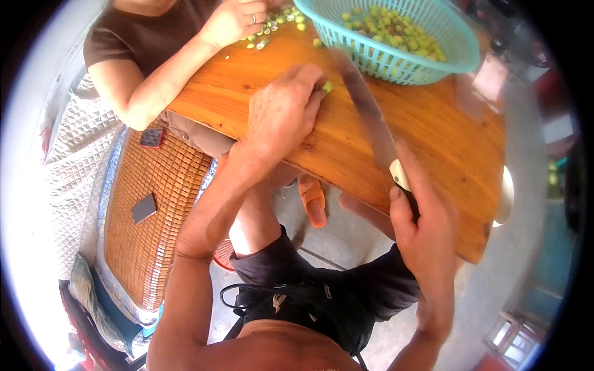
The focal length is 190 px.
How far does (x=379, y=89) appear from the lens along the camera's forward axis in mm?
227

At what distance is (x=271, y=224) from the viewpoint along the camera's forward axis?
1.287ft

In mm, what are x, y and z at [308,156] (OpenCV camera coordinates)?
(23, -45, 239)

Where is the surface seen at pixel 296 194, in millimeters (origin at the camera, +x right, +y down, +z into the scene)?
(33, 12, 891)

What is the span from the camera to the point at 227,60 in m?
0.28

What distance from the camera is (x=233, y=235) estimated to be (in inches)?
14.74

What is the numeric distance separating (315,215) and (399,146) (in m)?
0.71

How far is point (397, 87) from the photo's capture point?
22.4 centimetres

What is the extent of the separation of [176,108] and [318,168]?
11.27 inches

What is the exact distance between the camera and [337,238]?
0.86 meters

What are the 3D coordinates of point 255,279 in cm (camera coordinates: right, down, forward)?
(-7.9, 20.0, 39.9)

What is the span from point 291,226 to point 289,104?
2.529ft

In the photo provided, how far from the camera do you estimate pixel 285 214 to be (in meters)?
0.92

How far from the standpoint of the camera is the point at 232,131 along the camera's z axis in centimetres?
25.6

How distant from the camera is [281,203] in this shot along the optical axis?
3.047ft
